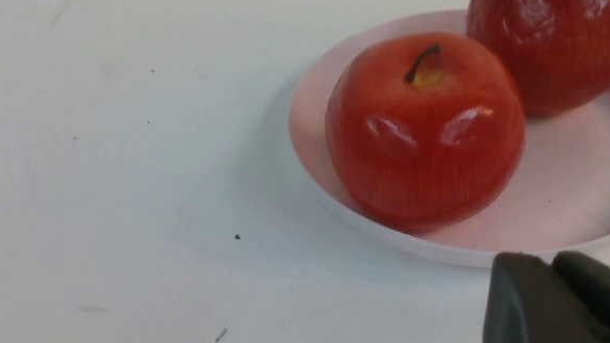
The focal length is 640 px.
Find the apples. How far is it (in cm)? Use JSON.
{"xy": [423, 131], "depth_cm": 22.6}
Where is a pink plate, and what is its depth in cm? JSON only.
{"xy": [310, 131], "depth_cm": 32.8}
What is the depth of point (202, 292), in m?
0.274
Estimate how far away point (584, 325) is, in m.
0.084
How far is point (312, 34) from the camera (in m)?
0.418
